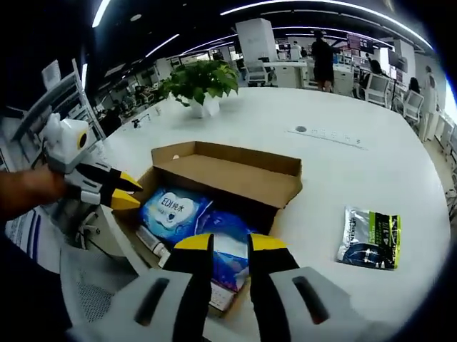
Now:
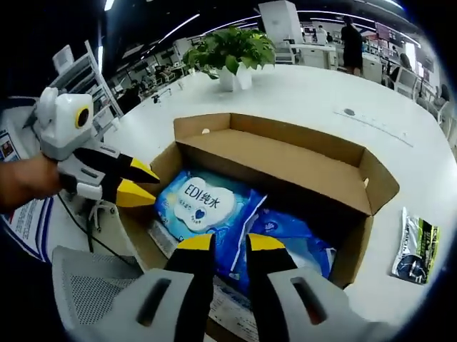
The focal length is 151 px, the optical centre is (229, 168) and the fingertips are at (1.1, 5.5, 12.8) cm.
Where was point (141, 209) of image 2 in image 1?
[130, 214]
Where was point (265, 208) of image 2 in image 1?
[214, 210]
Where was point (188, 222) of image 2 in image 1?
[164, 223]
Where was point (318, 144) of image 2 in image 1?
[264, 162]
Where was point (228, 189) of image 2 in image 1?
[190, 198]
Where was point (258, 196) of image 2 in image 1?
[208, 201]
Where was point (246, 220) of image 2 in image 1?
[198, 217]
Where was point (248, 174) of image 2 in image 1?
[205, 188]
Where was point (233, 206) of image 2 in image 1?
[192, 209]
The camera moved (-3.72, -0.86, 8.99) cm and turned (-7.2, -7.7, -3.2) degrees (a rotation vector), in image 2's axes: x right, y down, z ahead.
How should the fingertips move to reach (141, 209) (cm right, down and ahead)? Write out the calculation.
In image 1: (130, 214)
Lens distortion: too large to triangulate
Depth ~ 22.1 cm
Right of the camera ~ -15.0 cm
Down from the camera ~ 7.2 cm
From the fingertips = (right, down, depth) - fingertips = (-15.0, 7.2, 22.1) - (1.1, 5.5, 12.8) = (-16.1, 1.7, 9.3) cm
Between the fingers? no
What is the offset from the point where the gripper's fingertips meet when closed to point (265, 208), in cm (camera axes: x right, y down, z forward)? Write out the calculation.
In image 1: (214, 210)
Lens distortion: too large to triangulate
Depth ~ 17.1 cm
Right of the camera ~ 4.4 cm
Down from the camera ~ 4.8 cm
From the fingertips = (right, down, depth) - fingertips = (4.4, 4.8, 17.1) - (1.1, 5.5, 12.8) = (3.3, -0.7, 4.3) cm
Between the fingers? no
